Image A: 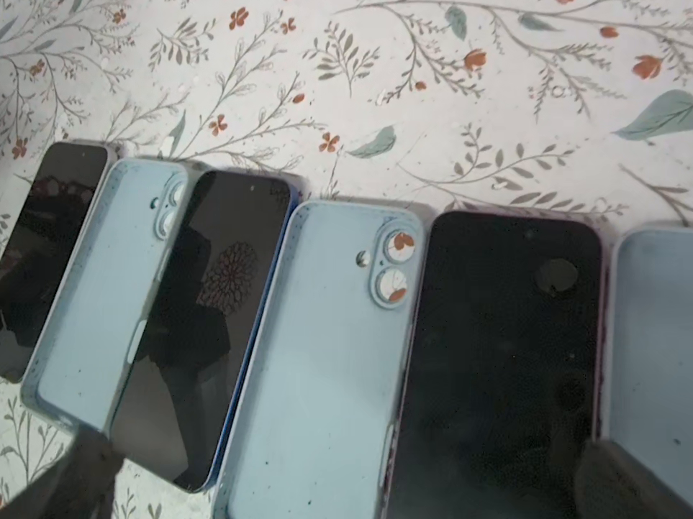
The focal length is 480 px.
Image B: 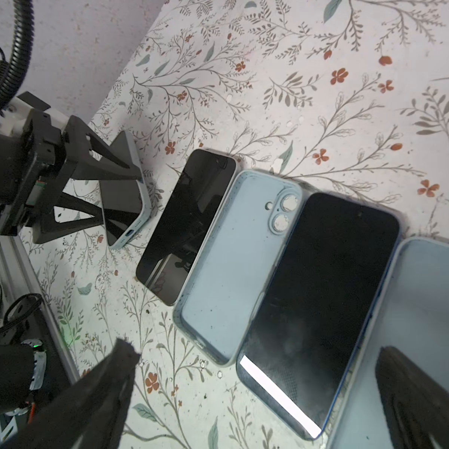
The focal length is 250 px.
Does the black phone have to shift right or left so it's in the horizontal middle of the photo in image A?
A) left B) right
B
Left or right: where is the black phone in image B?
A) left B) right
B
